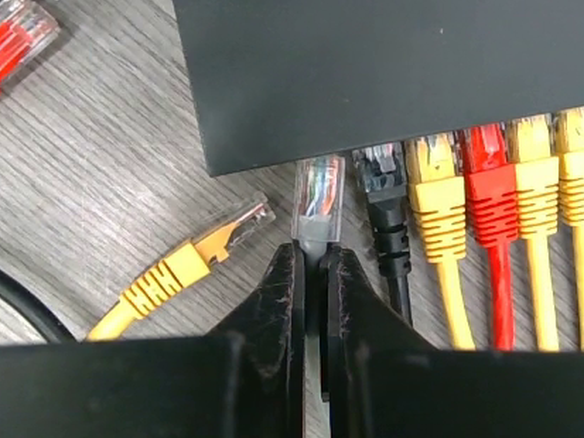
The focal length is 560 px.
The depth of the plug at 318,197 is 14cm.
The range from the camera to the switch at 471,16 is 13cm.
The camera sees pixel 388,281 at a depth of 15cm.
